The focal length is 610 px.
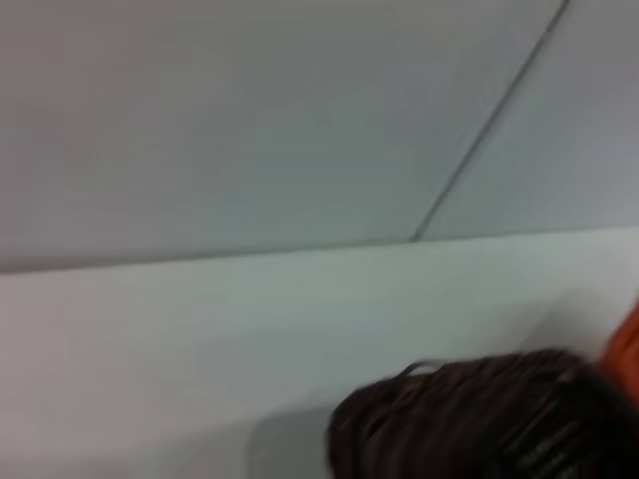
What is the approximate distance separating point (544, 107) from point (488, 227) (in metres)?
0.143

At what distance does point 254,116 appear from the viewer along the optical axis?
1.151ft

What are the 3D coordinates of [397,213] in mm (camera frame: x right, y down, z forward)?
(68, -23, 487)

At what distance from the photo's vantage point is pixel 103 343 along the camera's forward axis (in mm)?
383

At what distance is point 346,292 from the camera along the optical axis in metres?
0.488

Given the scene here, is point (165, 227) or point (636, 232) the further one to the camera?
point (636, 232)

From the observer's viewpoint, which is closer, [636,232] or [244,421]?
[244,421]

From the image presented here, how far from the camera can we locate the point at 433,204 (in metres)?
0.497

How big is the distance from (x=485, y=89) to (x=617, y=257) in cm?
36.6

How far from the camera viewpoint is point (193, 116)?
33.5cm

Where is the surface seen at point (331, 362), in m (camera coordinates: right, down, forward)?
(0.014, 0.086, 0.433)

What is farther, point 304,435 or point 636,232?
point 636,232

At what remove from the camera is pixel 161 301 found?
0.419m

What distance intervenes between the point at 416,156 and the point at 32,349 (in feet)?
0.926

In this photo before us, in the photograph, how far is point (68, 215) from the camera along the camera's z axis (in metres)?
0.363

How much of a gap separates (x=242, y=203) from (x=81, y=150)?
0.373ft

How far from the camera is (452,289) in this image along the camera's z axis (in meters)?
0.537

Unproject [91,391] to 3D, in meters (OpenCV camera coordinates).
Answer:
(-0.130, 0.088, 0.359)

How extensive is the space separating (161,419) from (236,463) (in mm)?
51

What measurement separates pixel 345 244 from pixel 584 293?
26.5cm

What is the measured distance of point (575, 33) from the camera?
0.401m
